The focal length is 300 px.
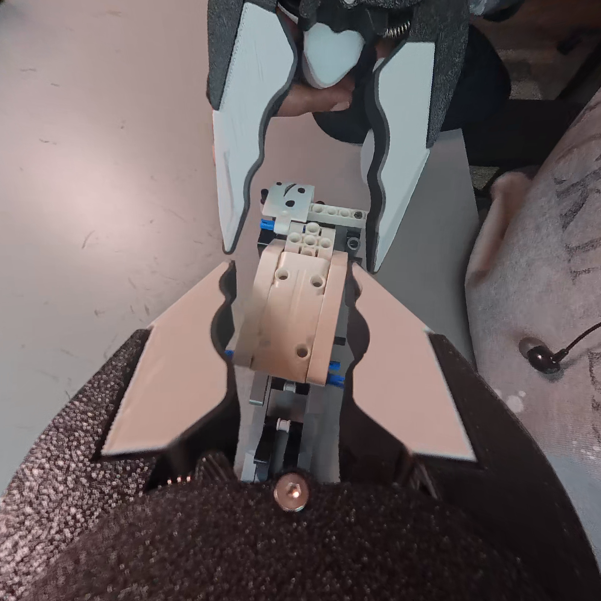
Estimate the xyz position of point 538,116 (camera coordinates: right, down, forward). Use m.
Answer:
(0.279, -0.217, 0.362)

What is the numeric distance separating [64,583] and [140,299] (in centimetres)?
21.1

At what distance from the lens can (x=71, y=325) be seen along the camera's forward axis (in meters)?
0.22

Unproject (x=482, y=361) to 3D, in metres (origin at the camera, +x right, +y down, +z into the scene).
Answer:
(0.116, 0.039, 0.198)

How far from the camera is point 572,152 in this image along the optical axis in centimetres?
17.7

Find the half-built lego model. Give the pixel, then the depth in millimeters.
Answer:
[291,310], 134 millimeters

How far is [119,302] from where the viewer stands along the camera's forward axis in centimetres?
22.7

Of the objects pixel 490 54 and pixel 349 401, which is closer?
pixel 349 401

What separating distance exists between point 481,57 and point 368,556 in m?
0.39

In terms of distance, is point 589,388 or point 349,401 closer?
point 349,401

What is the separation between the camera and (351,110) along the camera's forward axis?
0.26m

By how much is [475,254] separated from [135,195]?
0.28 meters

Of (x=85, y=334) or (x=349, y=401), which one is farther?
(x=85, y=334)

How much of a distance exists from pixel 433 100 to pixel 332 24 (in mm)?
56

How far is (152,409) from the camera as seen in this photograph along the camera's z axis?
6.9 cm

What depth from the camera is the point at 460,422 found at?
0.07 metres

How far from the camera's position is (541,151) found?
35.0 centimetres

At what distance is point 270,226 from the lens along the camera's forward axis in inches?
6.32
